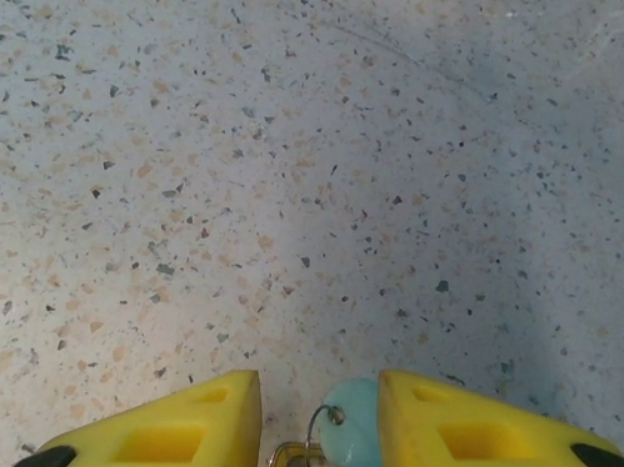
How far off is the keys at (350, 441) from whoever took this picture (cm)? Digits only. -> 10.3
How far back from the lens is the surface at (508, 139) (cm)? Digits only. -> 16.9
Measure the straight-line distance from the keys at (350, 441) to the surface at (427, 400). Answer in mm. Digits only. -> 30
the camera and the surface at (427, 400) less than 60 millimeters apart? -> No.
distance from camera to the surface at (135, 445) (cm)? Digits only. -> 7.2
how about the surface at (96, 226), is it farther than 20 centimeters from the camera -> No.
